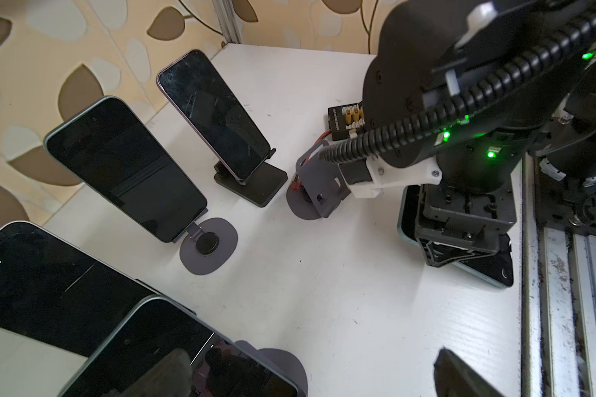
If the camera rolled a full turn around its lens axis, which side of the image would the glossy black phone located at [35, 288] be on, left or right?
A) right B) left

B

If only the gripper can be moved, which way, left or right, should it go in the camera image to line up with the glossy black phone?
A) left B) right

A

